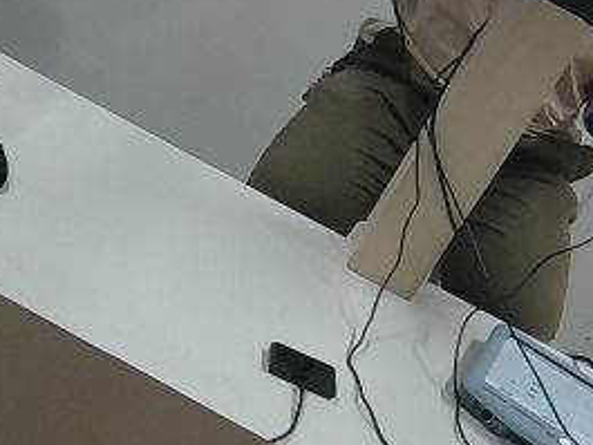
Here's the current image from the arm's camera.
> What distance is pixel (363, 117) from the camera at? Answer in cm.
154.5 cm
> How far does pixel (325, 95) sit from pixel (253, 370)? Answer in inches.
26.2 in
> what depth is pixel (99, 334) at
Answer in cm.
95.3 cm
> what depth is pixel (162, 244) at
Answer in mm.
1163 mm
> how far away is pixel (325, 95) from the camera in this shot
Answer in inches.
62.7 in
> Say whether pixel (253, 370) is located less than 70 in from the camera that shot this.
yes
